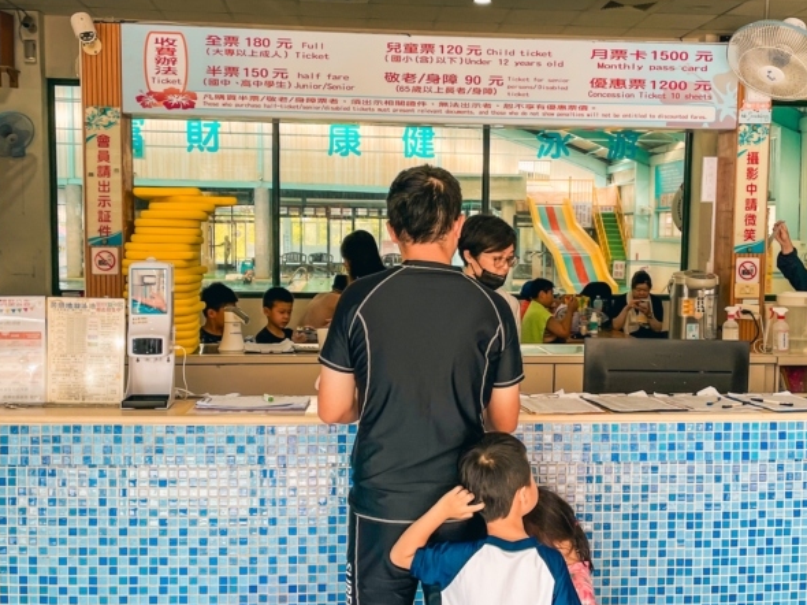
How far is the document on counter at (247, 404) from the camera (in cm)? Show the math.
Endpoints: (196, 402), (310, 404)
True size ≈ 32.3 cm
Size in pixels = sqrt((310 - 196)^2 + (404 - 402)^2) = 114 px
Focal length ≈ 950 px
Distance from the camera = focal length * true size / size in pixels = 950 * 32.3 / 114 = 269.2 cm
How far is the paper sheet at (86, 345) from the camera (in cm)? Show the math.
Endpoints: (86, 298), (86, 404)
True size ≈ 29.9 cm
Size in pixels = 404 - 298 = 106 px
Distance from the camera = focal length * true size / size in pixels = 950 * 29.9 / 106 = 268.0 cm
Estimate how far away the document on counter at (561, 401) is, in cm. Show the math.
Endpoints: (520, 405), (592, 403)
True size ≈ 21.5 cm
Size in pixels = sqrt((592 - 520)^2 + (405 - 403)^2) = 72 px
Distance from the camera = focal length * true size / size in pixels = 950 * 21.5 / 72 = 283.7 cm
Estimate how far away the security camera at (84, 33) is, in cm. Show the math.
Endpoints: (77, 12), (93, 55)
True size ≈ 20.3 cm
Size in pixels = sqrt((93 - 77)^2 + (55 - 12)^2) = 46 px
Distance from the camera = focal length * true size / size in pixels = 950 * 20.3 / 46 = 419.2 cm
